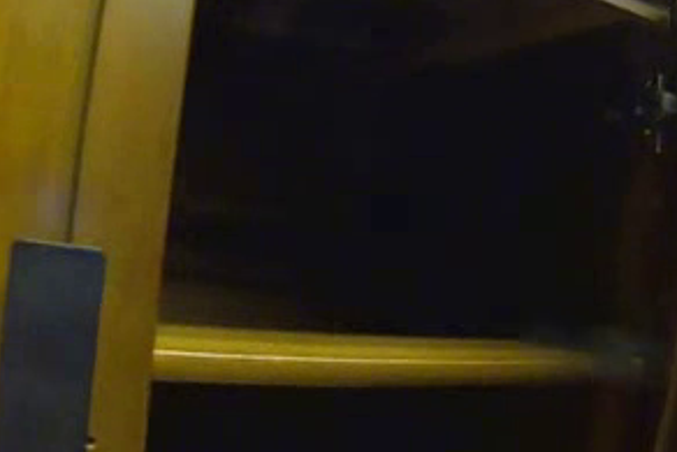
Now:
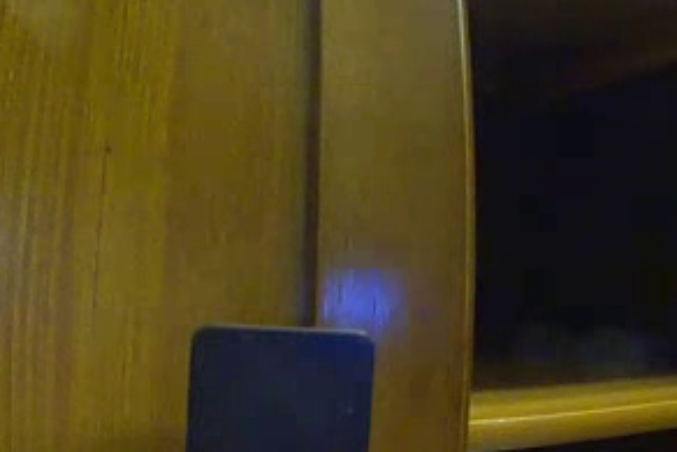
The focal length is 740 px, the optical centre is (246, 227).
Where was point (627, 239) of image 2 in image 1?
[476, 208]
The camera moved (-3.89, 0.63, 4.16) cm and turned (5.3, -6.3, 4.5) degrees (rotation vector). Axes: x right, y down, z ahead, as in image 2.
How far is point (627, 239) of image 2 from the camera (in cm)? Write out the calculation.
In image 1: (476, 208)
Lens distortion: too large to triangulate
Depth ≈ 48.4 cm
